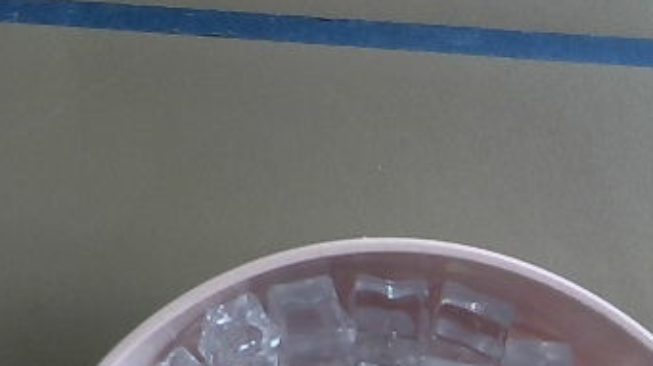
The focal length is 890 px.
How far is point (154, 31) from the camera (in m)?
0.332
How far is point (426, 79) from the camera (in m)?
0.323
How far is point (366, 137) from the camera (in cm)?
32.4
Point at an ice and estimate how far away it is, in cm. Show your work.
Position in the image: (473, 320)
Opposite edges: (436, 305), (506, 333)
Span in pixels = sqrt((506 - 436)^2 + (333 - 305)^2) = 75 px
Physical span ≈ 2.2 cm
Distance from the camera = focal length * physical span / span in pixels = 890 * 2.2 / 75 = 26.1 cm
